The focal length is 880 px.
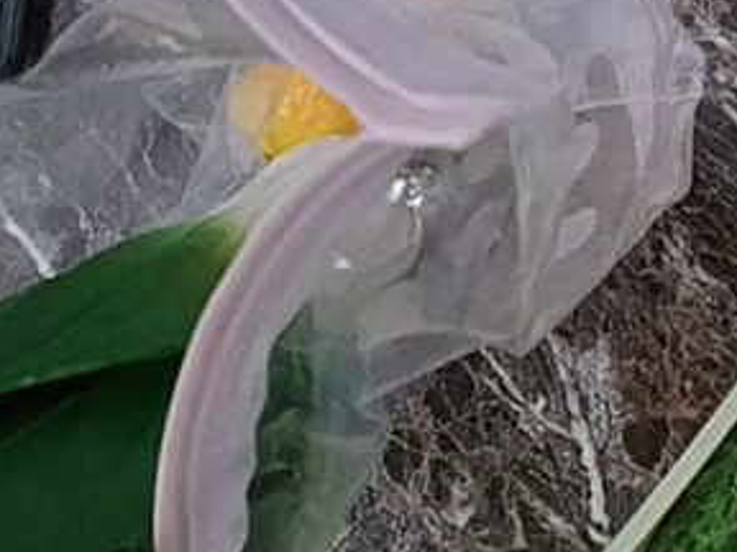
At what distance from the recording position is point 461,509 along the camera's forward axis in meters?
0.30

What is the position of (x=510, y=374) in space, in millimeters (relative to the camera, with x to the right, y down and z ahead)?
(50, 35, 306)

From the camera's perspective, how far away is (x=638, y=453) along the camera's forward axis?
288 millimetres

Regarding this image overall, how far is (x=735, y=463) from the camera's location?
0.25 metres

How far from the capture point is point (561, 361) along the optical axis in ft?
0.99

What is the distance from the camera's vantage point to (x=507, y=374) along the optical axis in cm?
30.6

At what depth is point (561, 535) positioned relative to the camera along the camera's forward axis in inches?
11.31

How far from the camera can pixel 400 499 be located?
30.4 cm

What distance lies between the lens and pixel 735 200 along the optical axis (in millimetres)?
300

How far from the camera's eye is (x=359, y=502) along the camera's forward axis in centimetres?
30.7

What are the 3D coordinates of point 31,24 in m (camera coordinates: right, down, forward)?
(-0.036, -0.027, 0.087)

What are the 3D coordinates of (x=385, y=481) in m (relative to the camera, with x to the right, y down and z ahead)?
(0.006, 0.073, 0.307)
